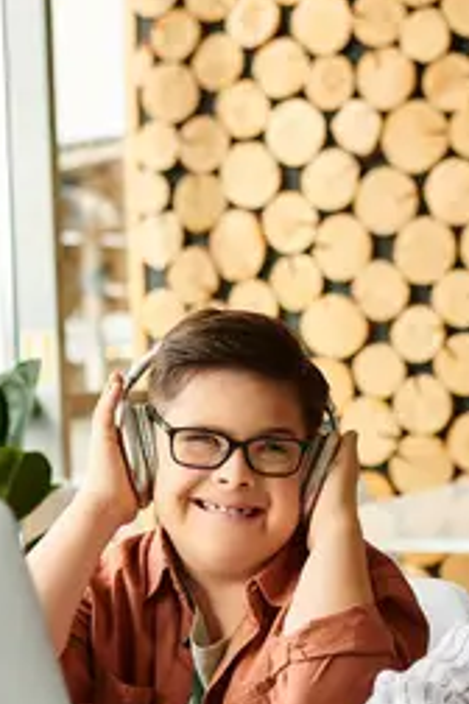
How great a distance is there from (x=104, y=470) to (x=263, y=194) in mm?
2704

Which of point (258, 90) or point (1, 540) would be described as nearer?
point (1, 540)

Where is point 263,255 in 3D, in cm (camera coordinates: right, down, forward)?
(7, -24, 438)

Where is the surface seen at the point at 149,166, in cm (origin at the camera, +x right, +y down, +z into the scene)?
(-21, -47, 450)

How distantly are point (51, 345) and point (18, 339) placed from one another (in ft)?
0.28

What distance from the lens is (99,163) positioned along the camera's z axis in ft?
14.9

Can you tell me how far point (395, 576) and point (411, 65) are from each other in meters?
2.65

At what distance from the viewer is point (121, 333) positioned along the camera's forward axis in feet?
14.9

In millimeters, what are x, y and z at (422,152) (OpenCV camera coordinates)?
(450, -475, 4178)

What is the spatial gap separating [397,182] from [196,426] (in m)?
2.60

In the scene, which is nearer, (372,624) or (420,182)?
(372,624)

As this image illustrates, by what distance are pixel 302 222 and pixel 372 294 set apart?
0.26m

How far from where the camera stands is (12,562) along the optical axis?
1015mm

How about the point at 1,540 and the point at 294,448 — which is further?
the point at 294,448

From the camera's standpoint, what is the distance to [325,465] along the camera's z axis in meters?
1.68

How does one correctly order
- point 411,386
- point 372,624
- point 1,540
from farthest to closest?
point 411,386 → point 372,624 → point 1,540

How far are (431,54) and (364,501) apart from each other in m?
1.07

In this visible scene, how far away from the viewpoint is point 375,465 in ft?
14.0

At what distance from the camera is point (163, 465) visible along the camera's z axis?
1.71m

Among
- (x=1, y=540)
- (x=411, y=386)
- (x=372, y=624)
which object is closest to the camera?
(x=1, y=540)

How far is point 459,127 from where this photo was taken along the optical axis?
163 inches

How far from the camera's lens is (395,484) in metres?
4.23

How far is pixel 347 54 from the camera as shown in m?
4.30
